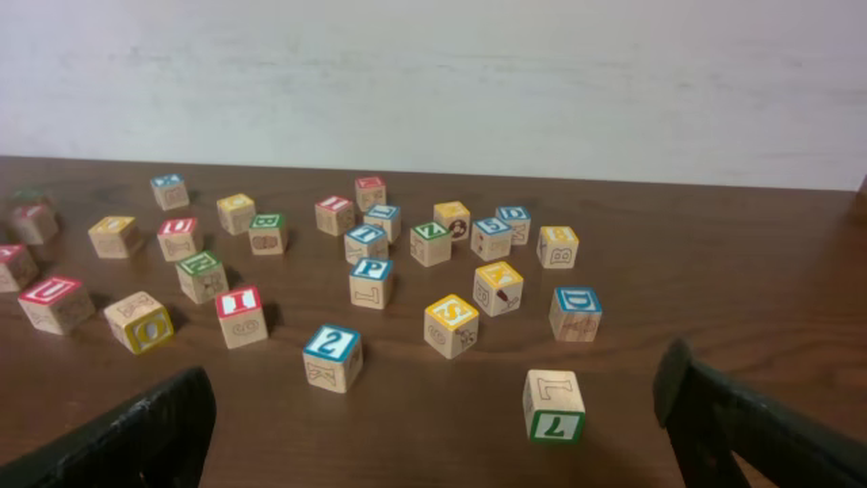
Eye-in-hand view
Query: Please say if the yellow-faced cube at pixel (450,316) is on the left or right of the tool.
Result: Right, that's it.
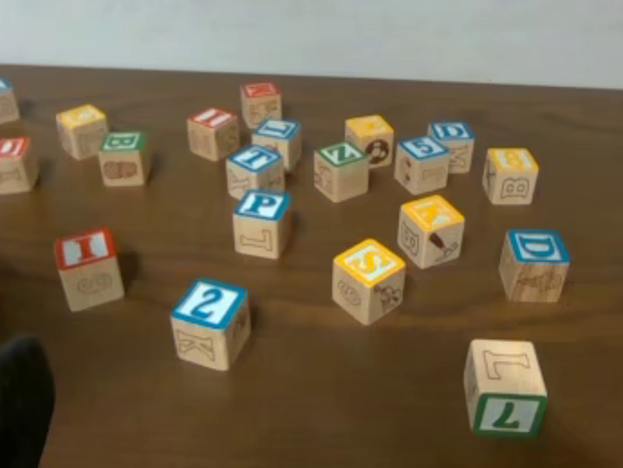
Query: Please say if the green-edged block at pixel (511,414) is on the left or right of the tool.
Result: Right, that's it.
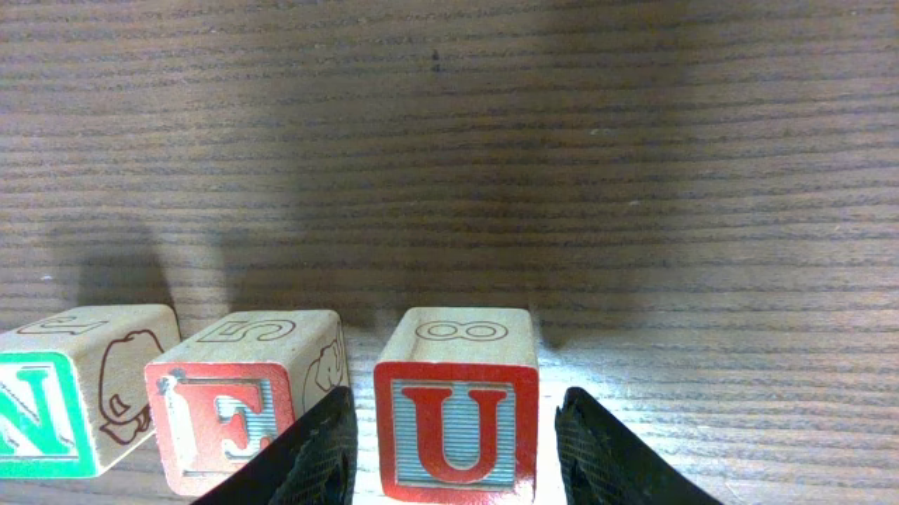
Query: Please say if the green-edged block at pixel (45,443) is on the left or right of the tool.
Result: Left, that's it.
